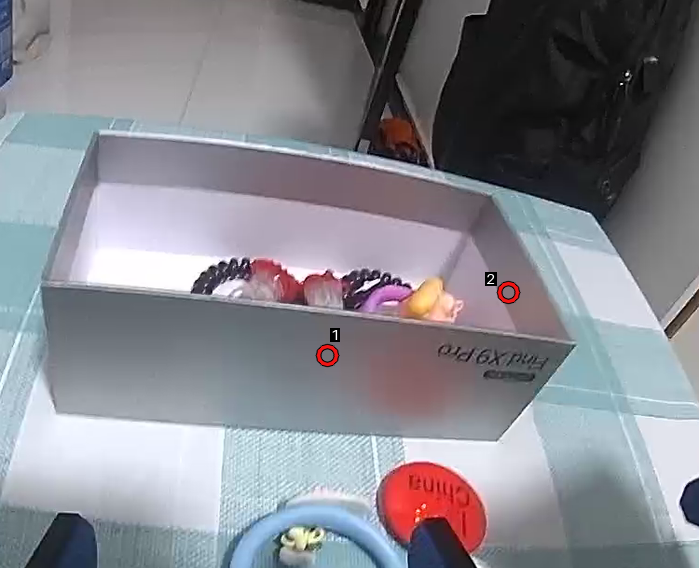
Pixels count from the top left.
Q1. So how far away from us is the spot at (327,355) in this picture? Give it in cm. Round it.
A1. Approximately 18 centimeters.

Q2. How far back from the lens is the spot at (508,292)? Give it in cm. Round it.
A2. I'd estimate 24 centimeters.

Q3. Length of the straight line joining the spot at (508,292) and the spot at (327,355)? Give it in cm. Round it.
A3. roughly 10 centimeters

